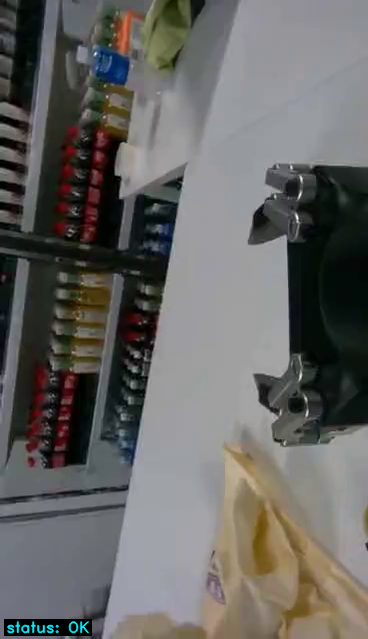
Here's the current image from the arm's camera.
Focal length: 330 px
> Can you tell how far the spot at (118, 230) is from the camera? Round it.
132 centimeters
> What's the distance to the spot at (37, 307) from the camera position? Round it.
156 centimeters
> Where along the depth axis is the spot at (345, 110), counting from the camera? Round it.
30 centimeters
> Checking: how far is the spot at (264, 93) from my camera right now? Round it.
42 centimeters
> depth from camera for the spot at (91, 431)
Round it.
139 centimeters
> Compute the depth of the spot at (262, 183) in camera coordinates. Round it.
40 centimeters
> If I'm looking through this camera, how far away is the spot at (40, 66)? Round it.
113 centimeters
